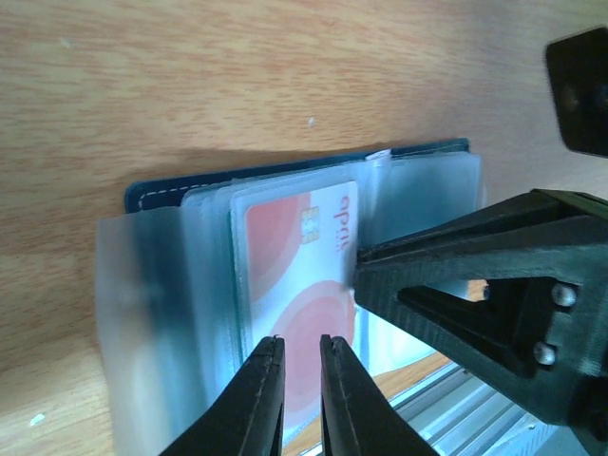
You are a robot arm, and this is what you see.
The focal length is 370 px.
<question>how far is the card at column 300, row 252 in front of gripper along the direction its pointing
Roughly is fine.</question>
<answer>The card at column 300, row 252: 3 cm.</answer>
